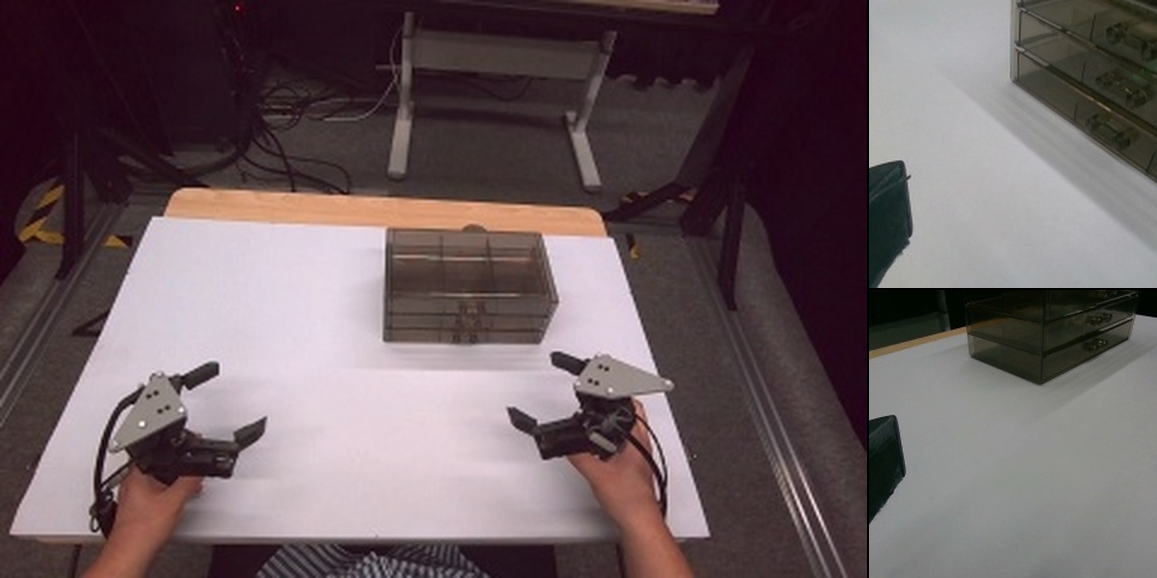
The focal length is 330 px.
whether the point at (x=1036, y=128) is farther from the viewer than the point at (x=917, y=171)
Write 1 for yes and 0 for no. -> 1
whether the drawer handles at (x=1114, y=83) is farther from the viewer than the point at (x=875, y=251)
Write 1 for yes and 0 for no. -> 1
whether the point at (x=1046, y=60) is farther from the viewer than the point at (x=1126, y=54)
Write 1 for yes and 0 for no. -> 1
